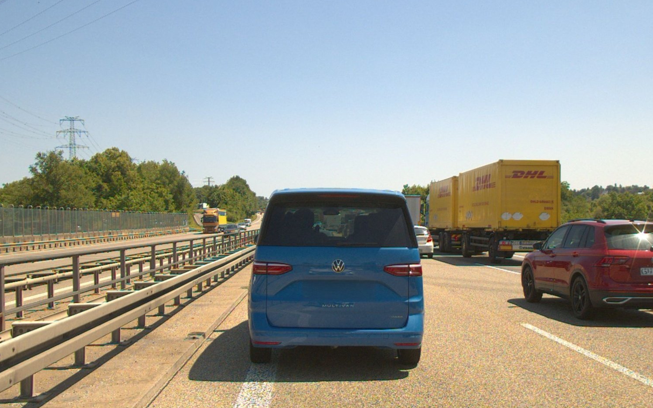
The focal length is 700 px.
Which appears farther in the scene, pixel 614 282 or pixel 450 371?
pixel 614 282

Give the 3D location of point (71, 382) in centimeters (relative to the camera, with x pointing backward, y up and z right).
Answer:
(-639, -155, -232)

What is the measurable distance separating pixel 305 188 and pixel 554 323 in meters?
5.63

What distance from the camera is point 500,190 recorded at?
93.0 ft

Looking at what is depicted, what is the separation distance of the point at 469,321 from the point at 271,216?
5.20 meters

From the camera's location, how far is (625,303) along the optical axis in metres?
11.0

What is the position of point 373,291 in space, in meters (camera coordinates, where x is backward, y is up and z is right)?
(-7.10, -0.84, 0.47)

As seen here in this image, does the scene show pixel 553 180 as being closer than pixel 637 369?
No

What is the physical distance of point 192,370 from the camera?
287 inches

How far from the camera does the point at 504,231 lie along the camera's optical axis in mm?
28932

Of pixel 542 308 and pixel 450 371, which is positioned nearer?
pixel 450 371

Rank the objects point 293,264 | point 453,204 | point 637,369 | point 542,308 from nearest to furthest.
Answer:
point 293,264, point 637,369, point 542,308, point 453,204

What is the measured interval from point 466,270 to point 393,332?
18026mm

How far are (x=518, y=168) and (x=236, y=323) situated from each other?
2018 cm

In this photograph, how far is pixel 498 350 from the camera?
28.4 feet

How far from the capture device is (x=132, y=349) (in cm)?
800

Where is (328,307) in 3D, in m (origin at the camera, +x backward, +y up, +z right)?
(-7.01, -0.99, 0.02)

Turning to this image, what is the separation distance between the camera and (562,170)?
1119 inches

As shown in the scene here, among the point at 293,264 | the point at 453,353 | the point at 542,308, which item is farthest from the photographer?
the point at 542,308

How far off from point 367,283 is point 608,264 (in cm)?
573

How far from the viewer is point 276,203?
7238mm

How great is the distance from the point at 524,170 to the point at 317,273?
22949mm

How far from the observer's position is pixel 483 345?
9106mm
